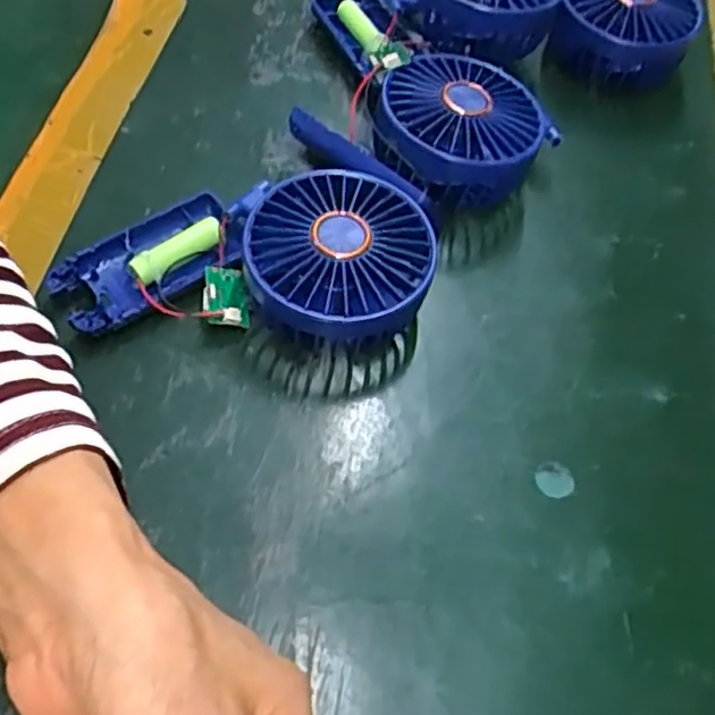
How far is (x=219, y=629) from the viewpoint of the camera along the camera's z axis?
0.213 m

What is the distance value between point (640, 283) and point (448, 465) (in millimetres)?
152

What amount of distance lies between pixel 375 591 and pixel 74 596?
13.0 cm

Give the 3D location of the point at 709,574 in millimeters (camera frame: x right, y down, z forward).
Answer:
(146, 90, 316)

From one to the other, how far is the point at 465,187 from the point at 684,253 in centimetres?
12.4

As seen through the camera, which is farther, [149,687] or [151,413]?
[151,413]

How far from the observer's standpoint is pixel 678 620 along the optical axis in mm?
305

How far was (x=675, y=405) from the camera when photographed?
0.358 meters

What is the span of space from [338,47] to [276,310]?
213 mm

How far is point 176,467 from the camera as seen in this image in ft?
1.044

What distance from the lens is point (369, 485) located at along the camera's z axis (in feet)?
1.060

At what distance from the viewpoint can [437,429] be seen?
341 mm

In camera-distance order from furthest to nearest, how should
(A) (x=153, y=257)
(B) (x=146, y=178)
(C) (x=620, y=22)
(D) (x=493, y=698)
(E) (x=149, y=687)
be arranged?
(C) (x=620, y=22), (B) (x=146, y=178), (A) (x=153, y=257), (D) (x=493, y=698), (E) (x=149, y=687)

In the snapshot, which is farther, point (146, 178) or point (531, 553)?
point (146, 178)

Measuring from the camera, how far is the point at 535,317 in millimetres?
380

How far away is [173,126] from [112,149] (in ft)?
0.126

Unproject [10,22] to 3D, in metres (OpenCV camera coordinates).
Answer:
(-0.771, -0.745, 1.622)

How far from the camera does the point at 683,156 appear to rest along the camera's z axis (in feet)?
1.481

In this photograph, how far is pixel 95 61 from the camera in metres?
0.447

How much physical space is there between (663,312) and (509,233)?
0.089m

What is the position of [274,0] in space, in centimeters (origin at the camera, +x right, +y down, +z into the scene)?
(-5.6, -23.7, 48.9)

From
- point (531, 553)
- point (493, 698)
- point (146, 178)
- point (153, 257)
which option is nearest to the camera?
point (493, 698)

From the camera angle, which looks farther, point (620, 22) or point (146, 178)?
point (620, 22)
